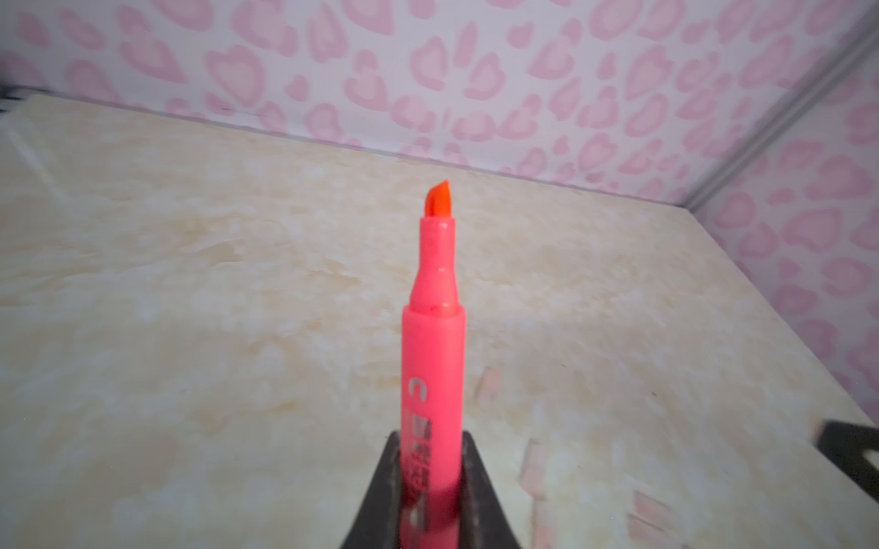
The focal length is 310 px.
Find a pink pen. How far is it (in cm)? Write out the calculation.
Pixel: (435, 319)
Endpoints: (402, 364), (463, 365)
Size in the image = sqrt((463 - 402)^2 + (365 - 364)^2) = 61 px
True size: about 1.4 cm
Depth = focal length * true size / size in the image = 310 * 1.4 / 61 = 7.1 cm
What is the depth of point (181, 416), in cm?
23.0
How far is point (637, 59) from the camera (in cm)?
47.6
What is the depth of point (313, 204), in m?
0.394
